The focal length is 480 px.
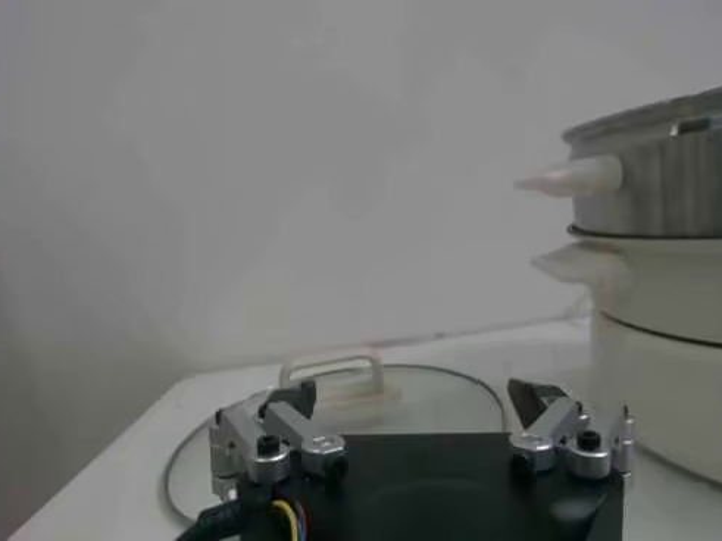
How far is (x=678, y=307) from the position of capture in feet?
0.84

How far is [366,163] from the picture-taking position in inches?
24.10

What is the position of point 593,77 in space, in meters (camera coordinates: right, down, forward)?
(0.290, -0.241, 0.586)

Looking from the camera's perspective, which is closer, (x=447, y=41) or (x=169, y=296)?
(x=447, y=41)

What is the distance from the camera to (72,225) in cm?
63.4

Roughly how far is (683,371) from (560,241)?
385 mm

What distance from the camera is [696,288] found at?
24.4 cm

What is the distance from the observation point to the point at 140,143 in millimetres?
614

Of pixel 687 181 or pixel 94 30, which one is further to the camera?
pixel 94 30

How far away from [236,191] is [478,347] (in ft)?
1.18

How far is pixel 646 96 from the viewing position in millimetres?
588

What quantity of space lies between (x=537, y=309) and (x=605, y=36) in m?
0.35

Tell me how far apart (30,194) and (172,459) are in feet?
1.38

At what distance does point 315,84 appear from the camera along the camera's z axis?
59.7cm

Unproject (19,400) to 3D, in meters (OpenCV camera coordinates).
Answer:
(-0.465, 0.178, 0.679)

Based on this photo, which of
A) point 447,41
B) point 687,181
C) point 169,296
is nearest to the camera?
point 687,181

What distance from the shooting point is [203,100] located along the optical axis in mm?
603

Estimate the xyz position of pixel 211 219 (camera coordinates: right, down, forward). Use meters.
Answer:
(-0.190, -0.064, 0.629)

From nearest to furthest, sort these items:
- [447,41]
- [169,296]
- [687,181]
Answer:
[687,181] < [447,41] < [169,296]

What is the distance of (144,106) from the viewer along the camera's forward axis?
1.988 ft

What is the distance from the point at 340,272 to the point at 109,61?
0.38 m

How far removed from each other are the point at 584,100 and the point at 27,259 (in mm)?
740
